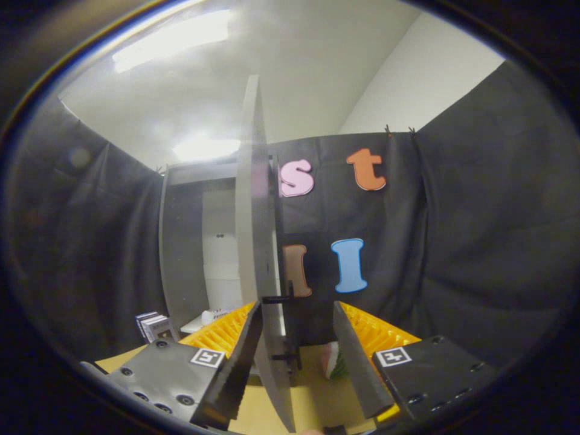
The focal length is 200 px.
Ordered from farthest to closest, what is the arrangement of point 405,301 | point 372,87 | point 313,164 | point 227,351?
point 372,87 > point 313,164 > point 405,301 > point 227,351

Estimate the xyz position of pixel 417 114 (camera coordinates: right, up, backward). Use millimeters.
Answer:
(763, 750, -875)

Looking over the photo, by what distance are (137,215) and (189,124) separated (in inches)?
55.55

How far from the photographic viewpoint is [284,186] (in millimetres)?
1036

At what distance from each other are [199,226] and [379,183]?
87.9 cm

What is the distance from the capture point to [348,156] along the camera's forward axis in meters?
0.981

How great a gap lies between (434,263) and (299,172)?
2.818ft

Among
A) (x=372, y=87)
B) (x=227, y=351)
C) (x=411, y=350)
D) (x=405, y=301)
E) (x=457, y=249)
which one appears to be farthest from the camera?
(x=372, y=87)

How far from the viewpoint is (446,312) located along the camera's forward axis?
1.761 feet

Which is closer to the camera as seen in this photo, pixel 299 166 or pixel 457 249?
pixel 457 249

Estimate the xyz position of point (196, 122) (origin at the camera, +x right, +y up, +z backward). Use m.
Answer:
(-1.043, 1.193, -1.770)

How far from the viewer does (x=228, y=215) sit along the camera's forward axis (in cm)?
85.5

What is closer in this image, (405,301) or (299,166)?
(405,301)

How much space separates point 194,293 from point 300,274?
1.634 ft

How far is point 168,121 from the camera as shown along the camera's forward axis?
5.325ft

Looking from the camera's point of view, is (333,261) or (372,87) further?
(372,87)

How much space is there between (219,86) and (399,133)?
162.5cm

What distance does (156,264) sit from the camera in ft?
3.391

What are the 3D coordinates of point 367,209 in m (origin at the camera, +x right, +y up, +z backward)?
(0.364, 0.044, -0.890)

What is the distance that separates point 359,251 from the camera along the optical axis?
85.8cm

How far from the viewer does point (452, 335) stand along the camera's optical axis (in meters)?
0.444

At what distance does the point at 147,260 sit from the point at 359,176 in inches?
53.25

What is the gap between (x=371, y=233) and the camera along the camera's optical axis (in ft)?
2.823
